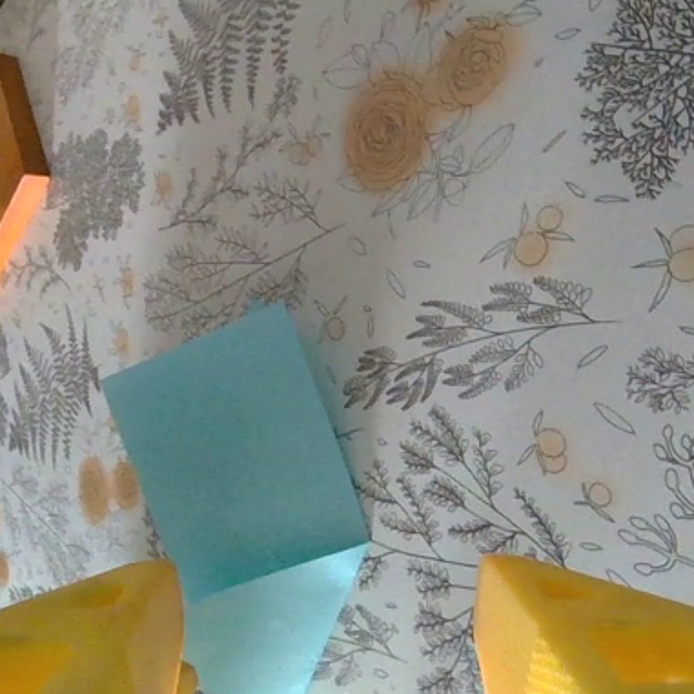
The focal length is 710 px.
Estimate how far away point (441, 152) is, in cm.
24.8
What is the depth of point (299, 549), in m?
0.281
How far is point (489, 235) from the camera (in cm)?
23.4
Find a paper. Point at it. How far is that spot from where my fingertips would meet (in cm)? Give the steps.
Where the fingertips would meet: at (329, 592), depth ≈ 9.3 cm
Paper: at (232, 445), depth ≈ 29.2 cm
Forward = object depth - fingertip depth = 29.2 - 9.3 = 19.9 cm
Right of the fingertips ≈ -3.7 cm
Down from the fingertips ≈ 1.5 cm
Total distance = √(forward² + right² + down²) = √(19.9² + (-3.7)² + 1.5²) = 20.3 cm
